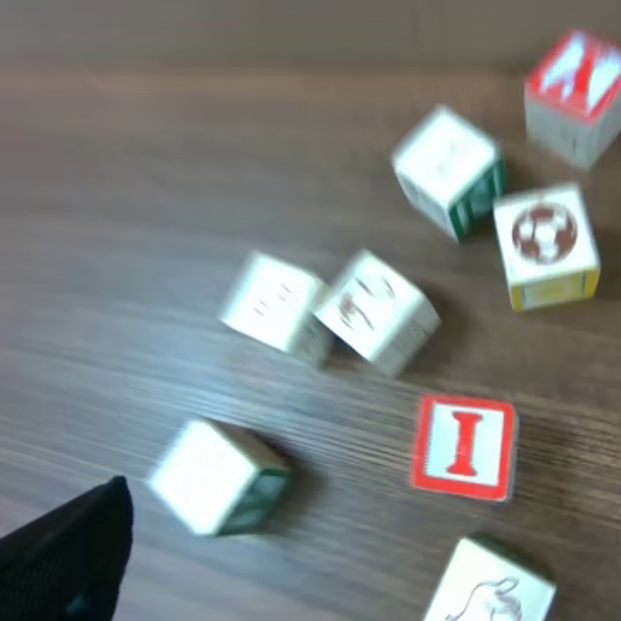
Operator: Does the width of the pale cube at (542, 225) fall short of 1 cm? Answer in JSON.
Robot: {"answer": false}
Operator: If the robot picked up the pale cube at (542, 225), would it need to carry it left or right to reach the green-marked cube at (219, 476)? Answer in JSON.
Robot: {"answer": "left"}
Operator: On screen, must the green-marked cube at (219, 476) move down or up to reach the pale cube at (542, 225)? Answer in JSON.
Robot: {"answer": "up"}
